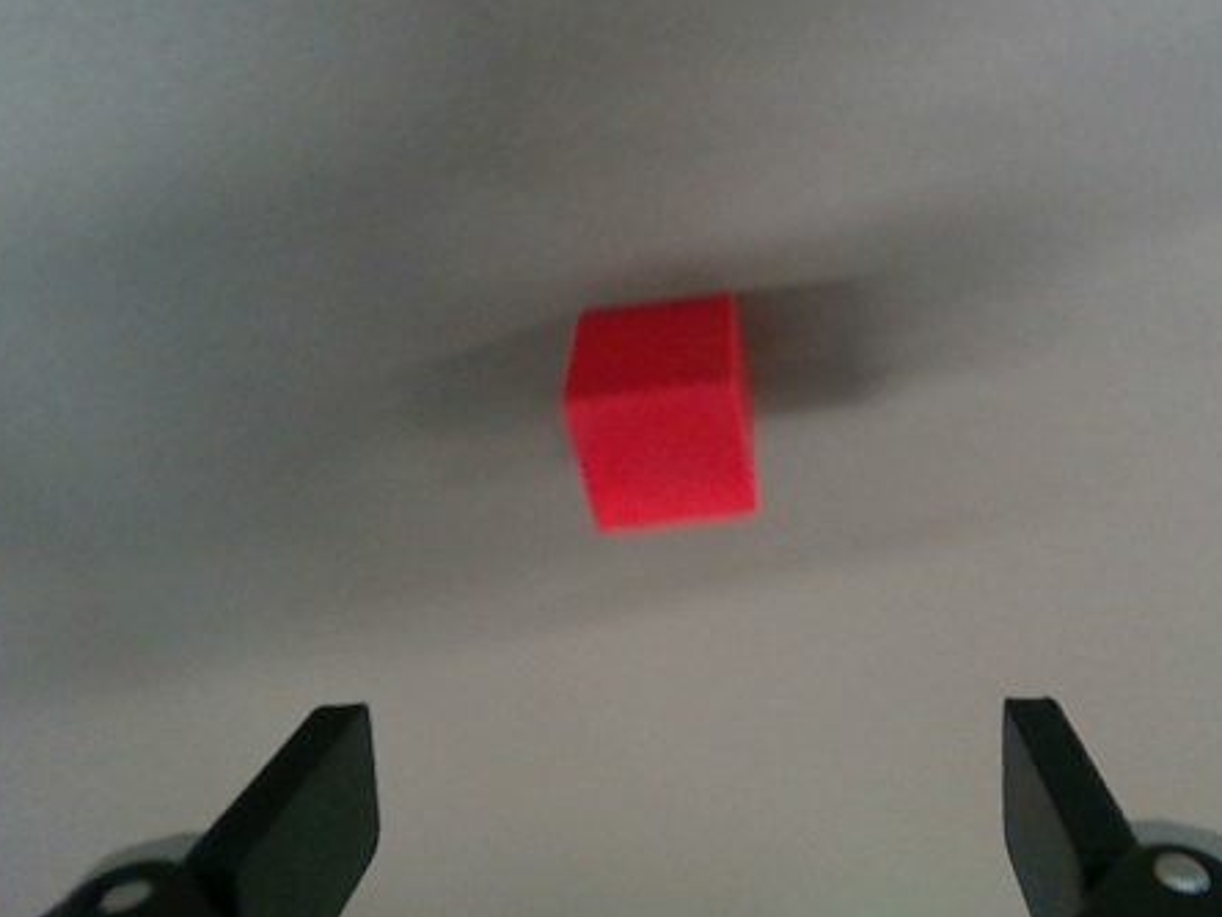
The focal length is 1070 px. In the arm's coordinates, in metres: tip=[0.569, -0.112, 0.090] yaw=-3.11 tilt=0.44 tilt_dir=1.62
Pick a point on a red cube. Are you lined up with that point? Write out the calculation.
Red cube: at (659, 414)
Going straight down, the gripper lands at: (701, 469)
Error right in the image ≈ -0.008 m
Error up in the image ≈ 0.013 m
Image right, in the arm's axes = (cos(yaw), sin(yaw)) = (cos(-3.11), sin(-3.11)) = (-1.000, -0.032)
Image up, in the arm's axes = (-sin(yaw), cos(yaw)) = (0.032, -1.000)
Move = error right · image right + error up · image up = -0.008 · (-1.000, -0.032) + 0.013 · (0.032, -1.000) = (0.008, -0.013) m
Target = tip + move = (0.569, -0.112) + (0.008, -0.013) = (0.577, -0.125) m
Length of the move = √(0.008² + (-0.013)²) = 0.015 m
Lined up (within 0.02 m)? 0.015 < 0.02, so yes
